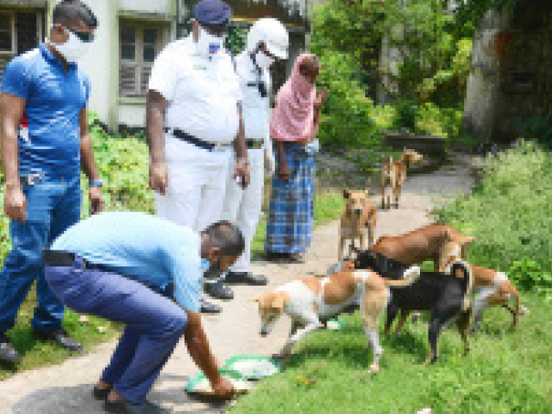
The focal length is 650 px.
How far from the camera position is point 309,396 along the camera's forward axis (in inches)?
160

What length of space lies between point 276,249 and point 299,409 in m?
3.52

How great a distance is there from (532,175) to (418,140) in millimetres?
9439

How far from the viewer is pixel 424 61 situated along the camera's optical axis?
83.7ft

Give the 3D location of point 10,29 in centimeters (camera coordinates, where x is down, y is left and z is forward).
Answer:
(-374, 560, 1376)

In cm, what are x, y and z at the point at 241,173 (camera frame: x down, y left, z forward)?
(-30, 31, 585)

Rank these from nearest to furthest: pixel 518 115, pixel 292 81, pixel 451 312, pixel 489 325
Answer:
1. pixel 451 312
2. pixel 489 325
3. pixel 292 81
4. pixel 518 115

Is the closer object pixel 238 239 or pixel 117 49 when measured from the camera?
pixel 238 239

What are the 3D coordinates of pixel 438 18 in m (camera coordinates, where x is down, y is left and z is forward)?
(-6.99, -6.03, 24.17)

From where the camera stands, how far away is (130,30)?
14.5 metres

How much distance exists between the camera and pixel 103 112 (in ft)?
47.2

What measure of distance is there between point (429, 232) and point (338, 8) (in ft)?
66.7

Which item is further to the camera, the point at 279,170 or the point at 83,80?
the point at 279,170

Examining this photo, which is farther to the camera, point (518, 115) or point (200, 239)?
point (518, 115)

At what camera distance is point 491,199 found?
906cm

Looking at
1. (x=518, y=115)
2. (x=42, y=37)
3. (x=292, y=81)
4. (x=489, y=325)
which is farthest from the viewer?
(x=518, y=115)

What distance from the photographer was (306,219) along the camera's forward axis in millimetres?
7351

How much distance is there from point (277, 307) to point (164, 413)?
3.27ft

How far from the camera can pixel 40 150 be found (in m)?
4.27

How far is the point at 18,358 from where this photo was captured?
14.3ft

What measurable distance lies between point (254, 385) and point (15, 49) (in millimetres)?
11861

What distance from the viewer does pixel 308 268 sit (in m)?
7.23

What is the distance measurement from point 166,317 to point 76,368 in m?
1.35
